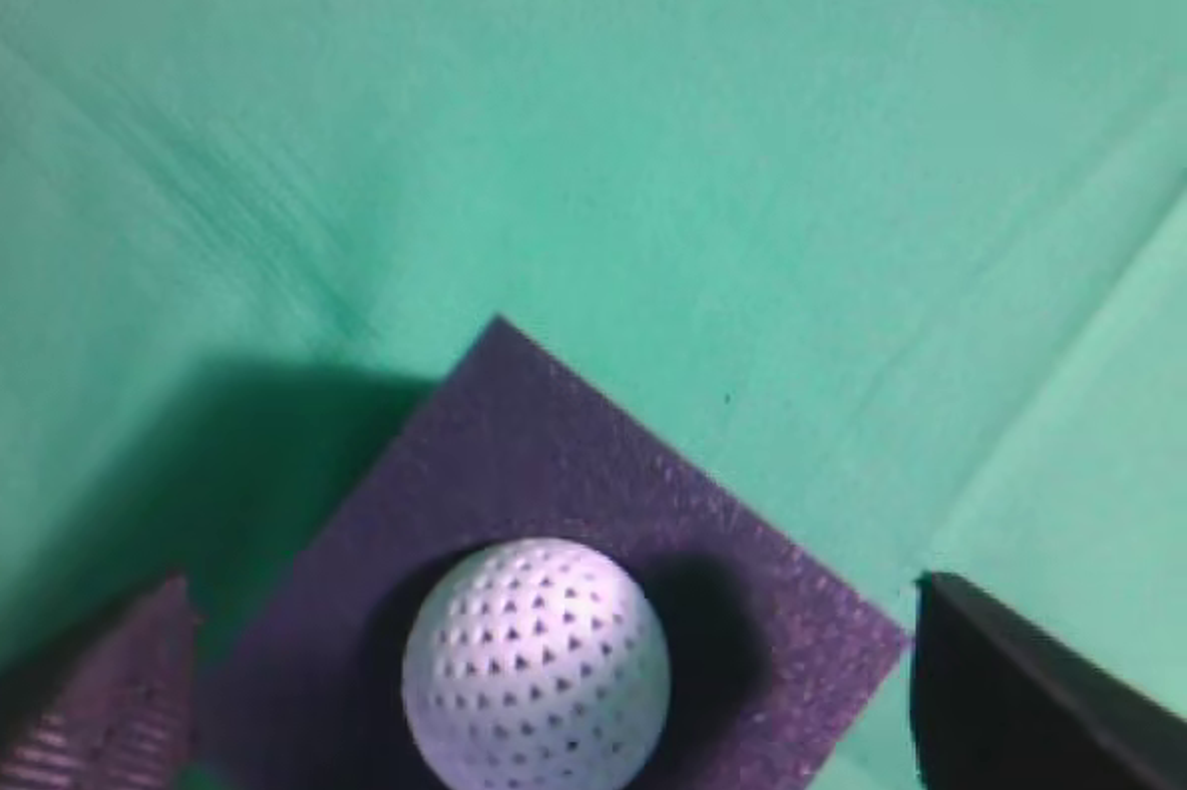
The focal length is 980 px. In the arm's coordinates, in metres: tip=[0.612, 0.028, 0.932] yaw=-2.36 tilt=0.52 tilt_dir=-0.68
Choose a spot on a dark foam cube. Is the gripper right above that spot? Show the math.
Dark foam cube: at (749, 551)
Spot straight below the gripper: (551, 539)
Offset right in the picture ≈ 0.031 m
Offset up in the picture ≈ -0.003 m
Picture right, in the arm's axes = (cos(yaw), sin(yaw)) = (cos(-2.36), sin(-2.36)) = (-0.710, -0.704)
Picture up, in the arm's axes = (-sin(yaw), cos(yaw)) = (0.704, -0.710)
Move = offset right × picture right + offset up × picture up = 0.031 × (-0.710, -0.704) + (-0.003) × (0.704, -0.710) = (-0.024, -0.020) m
Target = tip + move = (0.612, 0.028) + (-0.024, -0.020) = (0.588, 0.008) m
Length of the move = √((-0.024)² + (-0.020)²) = 0.031 m
Lined up (within 0.02 m)? 0.031 ≥ 0.02, so no
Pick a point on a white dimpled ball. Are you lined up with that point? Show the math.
White dimpled ball: at (533, 679)
Spot straight below the gripper: (551, 539)
Offset right in the picture ≈ -0.003 m
Offset up in the picture ≈ -0.018 m
Picture right, in the arm's axes = (cos(yaw), sin(yaw)) = (cos(-2.36), sin(-2.36)) = (-0.710, -0.704)
Picture up, in the arm's axes = (-sin(yaw), cos(yaw)) = (0.704, -0.710)
Move = offset right × picture right + offset up × picture up = -0.003 × (-0.710, -0.704) + (-0.018) × (0.704, -0.710) = (-0.011, 0.015) m
Target = tip + move = (0.612, 0.028) + (-0.011, 0.015) = (0.601, 0.043) m
Length of the move = √((-0.011)² + 0.015²) = 0.019 m
Lined up (within 0.02 m)? 0.019 < 0.02, so yes
